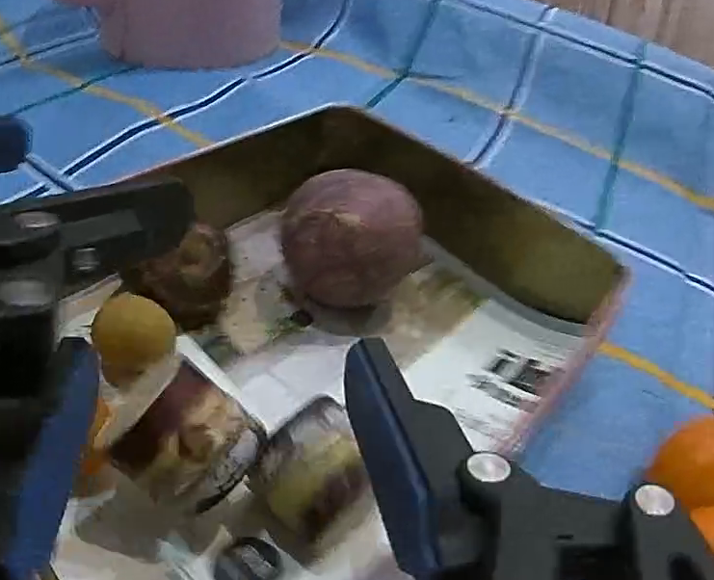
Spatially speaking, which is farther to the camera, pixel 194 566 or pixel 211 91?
pixel 211 91

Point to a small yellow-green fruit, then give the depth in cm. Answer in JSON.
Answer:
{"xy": [132, 328], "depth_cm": 17.6}

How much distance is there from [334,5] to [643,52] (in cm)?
24.5

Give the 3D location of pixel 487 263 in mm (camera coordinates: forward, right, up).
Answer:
(246, 55, 10)

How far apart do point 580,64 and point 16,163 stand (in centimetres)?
35.0

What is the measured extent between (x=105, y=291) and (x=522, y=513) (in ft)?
0.583

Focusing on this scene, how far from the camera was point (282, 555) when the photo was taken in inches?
5.96

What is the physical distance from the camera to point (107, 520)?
0.147 meters

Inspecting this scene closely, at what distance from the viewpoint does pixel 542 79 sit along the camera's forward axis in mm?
369

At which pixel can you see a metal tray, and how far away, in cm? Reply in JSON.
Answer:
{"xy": [520, 224], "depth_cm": 22.5}

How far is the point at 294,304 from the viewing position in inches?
8.79

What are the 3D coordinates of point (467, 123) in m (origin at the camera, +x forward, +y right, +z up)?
(0.357, 0.072, 0.100)

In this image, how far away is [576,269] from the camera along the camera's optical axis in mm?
213

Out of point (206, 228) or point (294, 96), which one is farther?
point (294, 96)

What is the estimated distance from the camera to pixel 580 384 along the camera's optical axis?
217mm

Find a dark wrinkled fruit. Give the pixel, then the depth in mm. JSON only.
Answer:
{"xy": [188, 273], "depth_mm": 196}

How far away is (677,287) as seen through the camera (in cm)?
26.6

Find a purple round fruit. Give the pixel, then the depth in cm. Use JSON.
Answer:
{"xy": [352, 239], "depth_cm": 19.4}

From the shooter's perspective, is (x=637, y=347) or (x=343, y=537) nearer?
(x=343, y=537)

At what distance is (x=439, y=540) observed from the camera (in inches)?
3.06
